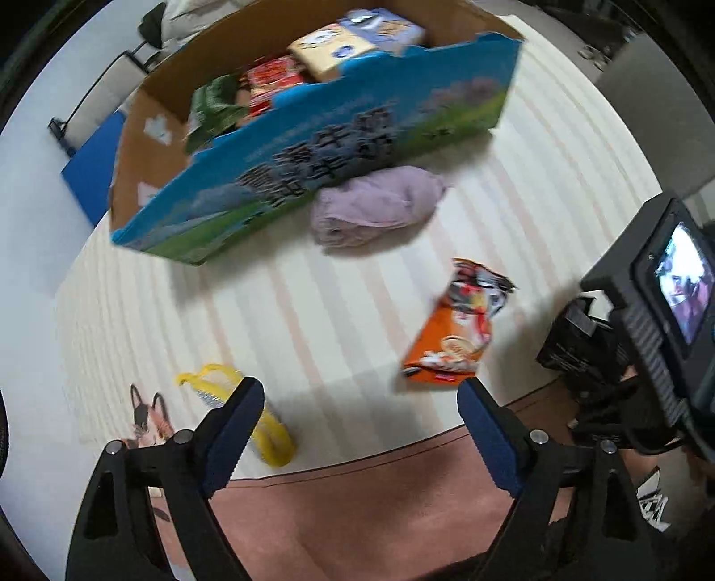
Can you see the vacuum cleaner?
No
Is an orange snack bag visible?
Yes
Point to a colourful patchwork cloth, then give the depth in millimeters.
Not in view
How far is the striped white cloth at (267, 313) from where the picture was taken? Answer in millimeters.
229 millimetres
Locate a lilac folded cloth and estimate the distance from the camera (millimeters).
(375, 206), 189 millimetres
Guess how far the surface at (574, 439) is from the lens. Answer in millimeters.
168 millimetres
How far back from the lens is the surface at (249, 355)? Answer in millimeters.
230 millimetres
